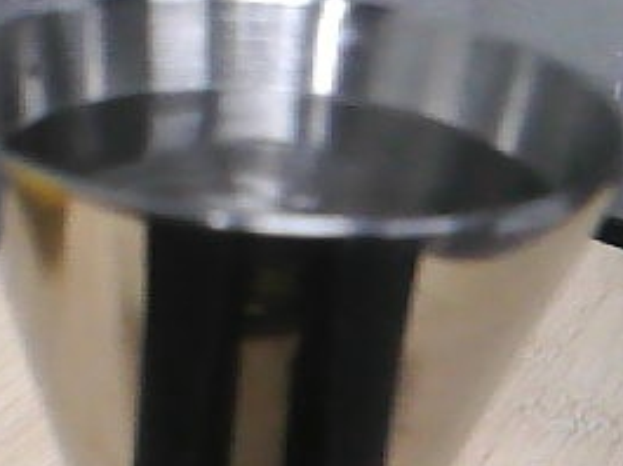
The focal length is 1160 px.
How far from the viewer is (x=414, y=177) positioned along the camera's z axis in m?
0.099

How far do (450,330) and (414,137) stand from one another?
37 mm

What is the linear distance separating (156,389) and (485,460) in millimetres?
182

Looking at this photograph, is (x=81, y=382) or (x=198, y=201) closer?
(x=81, y=382)

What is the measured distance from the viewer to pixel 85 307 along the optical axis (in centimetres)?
6.7

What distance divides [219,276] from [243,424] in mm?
12

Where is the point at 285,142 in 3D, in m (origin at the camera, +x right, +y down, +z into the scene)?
(-0.002, -0.008, 0.103)

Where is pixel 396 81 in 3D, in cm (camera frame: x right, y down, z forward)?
(0.7, -1.3, 10.3)

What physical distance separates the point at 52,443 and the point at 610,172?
0.166m

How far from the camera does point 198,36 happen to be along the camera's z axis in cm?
10.4

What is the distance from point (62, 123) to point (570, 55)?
18.10 inches

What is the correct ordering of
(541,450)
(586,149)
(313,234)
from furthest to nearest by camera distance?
(541,450) > (586,149) > (313,234)

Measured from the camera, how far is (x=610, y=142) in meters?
0.088

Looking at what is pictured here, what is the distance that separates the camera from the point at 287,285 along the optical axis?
6.1 centimetres

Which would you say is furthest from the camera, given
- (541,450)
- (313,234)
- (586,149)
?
(541,450)

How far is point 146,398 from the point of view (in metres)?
0.069

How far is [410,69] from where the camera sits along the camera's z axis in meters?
0.103

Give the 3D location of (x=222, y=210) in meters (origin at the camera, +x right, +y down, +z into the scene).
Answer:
(-0.008, -0.002, 0.098)

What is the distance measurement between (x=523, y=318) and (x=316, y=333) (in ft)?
0.056

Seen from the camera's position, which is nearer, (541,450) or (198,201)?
(198,201)

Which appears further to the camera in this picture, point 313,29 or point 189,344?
point 313,29

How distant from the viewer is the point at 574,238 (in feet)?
0.244

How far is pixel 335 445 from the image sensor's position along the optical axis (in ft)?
0.230
